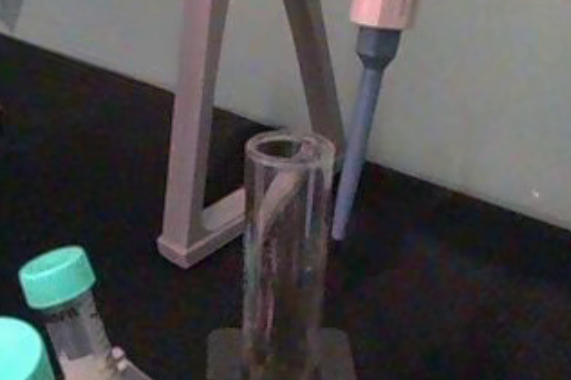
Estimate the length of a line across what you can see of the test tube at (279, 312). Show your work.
True size ≈ 1.4 cm
Endpoints: (244, 312), (320, 314)
Size in the image = √((320 - 244)² + (314 - 312)²) = 76 px
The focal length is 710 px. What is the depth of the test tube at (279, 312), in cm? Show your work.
Depth = focal length × true size / size in the image = 710 × 1.4 / 76 = 13.1 cm
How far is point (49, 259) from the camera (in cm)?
22.4
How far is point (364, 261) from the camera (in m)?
0.416
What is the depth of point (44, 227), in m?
0.469
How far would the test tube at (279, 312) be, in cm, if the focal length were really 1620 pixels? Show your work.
Depth = focal length × true size / size in the image = 1620 × 1.4 / 76 = 29.8 cm
